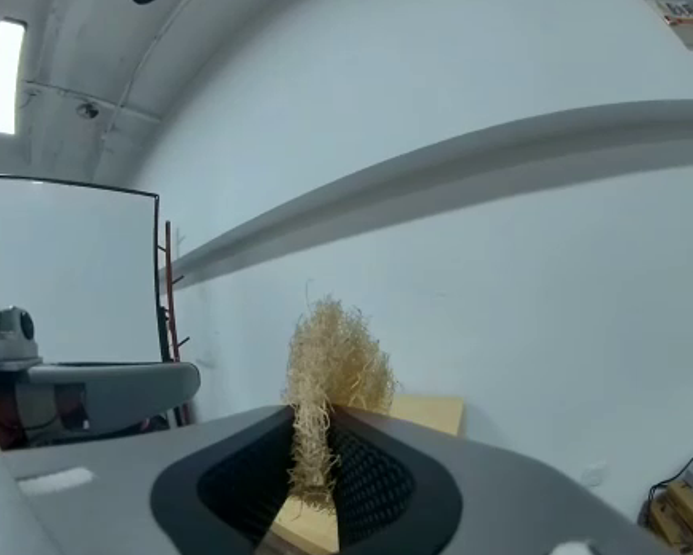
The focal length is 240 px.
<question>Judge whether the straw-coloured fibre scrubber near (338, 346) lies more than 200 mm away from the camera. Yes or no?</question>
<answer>No.</answer>
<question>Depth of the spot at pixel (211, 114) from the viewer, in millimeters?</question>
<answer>About 1152 mm.</answer>
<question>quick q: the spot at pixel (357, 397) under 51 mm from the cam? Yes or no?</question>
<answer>No.</answer>
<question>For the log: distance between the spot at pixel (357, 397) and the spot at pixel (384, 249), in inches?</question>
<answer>About 28.9 in.</answer>
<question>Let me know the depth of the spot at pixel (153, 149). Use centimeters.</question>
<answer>About 164.7 cm.</answer>
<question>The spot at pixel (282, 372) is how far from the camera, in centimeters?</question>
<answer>About 102.4 cm.</answer>
